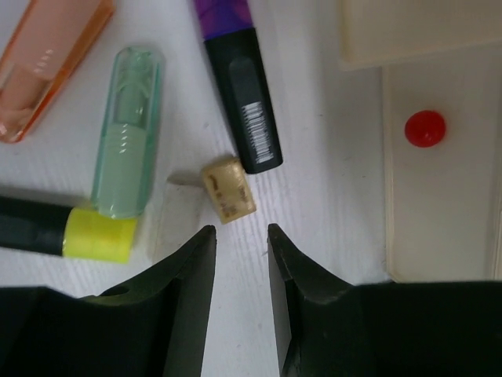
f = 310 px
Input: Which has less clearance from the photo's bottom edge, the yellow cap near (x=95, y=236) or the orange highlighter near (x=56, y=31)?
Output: The yellow cap
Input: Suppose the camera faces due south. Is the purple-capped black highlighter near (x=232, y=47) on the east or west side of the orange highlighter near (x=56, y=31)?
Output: West
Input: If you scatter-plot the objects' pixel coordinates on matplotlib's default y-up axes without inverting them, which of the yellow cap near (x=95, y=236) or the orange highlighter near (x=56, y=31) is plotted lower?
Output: The orange highlighter
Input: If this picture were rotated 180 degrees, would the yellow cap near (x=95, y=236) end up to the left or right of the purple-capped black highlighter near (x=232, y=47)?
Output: Right
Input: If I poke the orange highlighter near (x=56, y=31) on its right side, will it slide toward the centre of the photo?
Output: No
